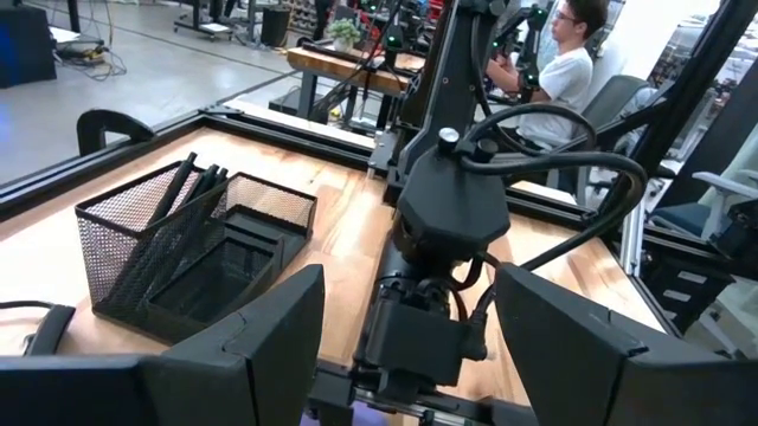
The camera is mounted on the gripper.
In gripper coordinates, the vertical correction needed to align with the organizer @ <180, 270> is 100 millimetres down.
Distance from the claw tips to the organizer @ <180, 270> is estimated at 285 millimetres.
